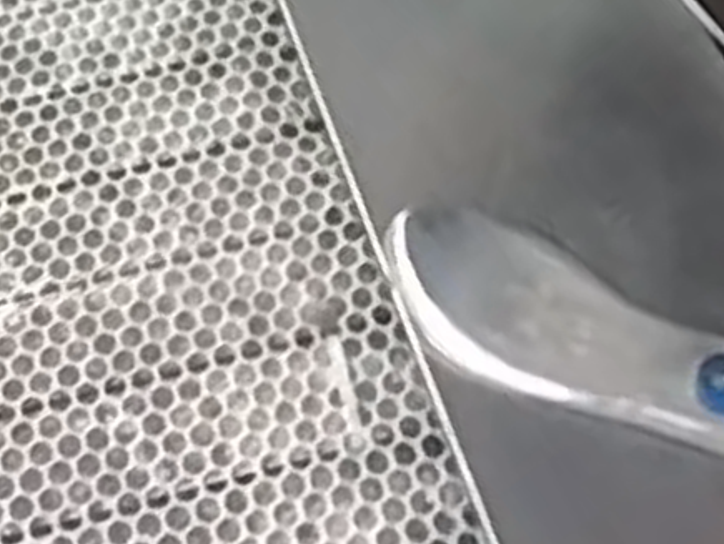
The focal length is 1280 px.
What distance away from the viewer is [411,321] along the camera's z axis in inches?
26.87

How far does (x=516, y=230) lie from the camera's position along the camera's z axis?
716mm

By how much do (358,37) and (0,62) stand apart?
8.79 inches

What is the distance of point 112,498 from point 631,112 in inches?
14.60

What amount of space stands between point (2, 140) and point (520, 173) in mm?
305

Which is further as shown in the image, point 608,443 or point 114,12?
point 114,12

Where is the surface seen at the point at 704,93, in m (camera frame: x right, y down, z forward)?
(0.197, -0.105, 0.775)

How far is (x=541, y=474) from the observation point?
64.9cm

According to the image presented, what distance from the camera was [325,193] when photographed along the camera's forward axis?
741mm

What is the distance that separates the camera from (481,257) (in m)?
0.700

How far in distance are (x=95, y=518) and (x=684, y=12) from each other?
18.17 inches

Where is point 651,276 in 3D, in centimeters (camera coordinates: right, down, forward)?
(15.2, 0.2, 71.1)

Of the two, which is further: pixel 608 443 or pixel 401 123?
pixel 401 123

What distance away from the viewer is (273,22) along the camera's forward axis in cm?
79.1

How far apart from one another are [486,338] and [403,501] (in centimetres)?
9.3

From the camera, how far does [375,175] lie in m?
0.722

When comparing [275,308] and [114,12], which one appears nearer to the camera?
[275,308]

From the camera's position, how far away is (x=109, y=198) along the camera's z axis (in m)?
0.734

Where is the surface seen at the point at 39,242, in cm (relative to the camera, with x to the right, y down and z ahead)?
(-18.5, -1.7, 71.9)

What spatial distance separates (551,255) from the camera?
707 millimetres

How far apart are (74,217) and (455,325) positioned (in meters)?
0.227
